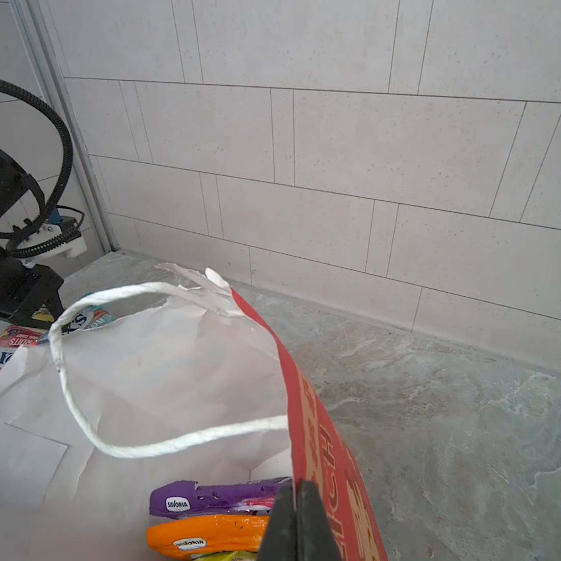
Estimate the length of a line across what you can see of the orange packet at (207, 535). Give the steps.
Physical size ≈ 2.7 cm
Edges: (205, 515), (210, 553)
Size in pixels = √((210 − 205)² + (553 − 515)²) = 38 px
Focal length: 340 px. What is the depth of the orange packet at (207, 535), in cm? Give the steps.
Depth = focal length × physical size / size in pixels = 340 × 2.7 / 38 = 24.2 cm
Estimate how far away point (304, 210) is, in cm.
59.0
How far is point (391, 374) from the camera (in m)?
0.515
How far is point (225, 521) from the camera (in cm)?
23.4
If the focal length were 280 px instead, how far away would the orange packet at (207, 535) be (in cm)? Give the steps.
Depth = focal length × physical size / size in pixels = 280 × 2.7 / 38 = 19.9 cm
